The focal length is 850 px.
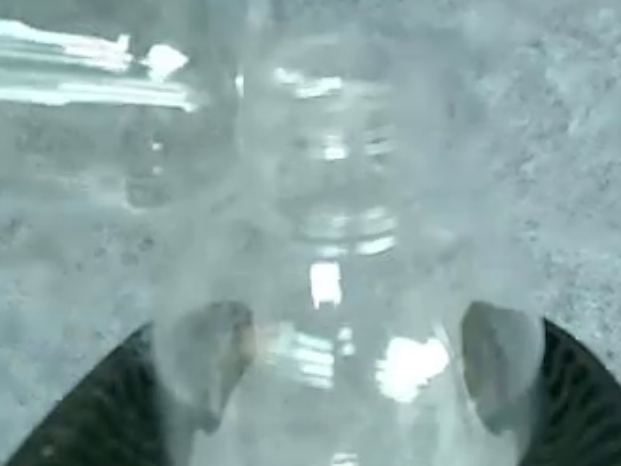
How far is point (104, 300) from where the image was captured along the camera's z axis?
0.17m

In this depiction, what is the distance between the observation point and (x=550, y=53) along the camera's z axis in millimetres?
130

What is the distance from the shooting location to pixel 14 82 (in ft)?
0.48

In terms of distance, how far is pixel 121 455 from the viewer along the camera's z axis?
0.314 feet

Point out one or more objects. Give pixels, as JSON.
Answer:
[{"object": "topless bottle", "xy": [329, 236]}]

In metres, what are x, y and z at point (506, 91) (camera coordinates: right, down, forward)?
(0.032, -0.023, 0.134)

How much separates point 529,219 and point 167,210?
6.5 cm

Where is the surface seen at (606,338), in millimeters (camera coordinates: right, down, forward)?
(55, 20, 158)

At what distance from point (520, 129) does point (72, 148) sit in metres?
0.08

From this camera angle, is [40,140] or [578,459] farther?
[40,140]

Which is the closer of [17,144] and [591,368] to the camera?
[591,368]

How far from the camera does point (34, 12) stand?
13.9 centimetres

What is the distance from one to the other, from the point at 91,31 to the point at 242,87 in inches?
1.01

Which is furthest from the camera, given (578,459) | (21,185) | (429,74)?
(21,185)

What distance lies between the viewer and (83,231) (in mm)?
161

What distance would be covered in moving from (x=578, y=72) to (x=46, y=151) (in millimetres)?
92

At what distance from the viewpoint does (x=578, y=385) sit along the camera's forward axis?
102 millimetres

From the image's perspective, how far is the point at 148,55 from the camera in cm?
14.0
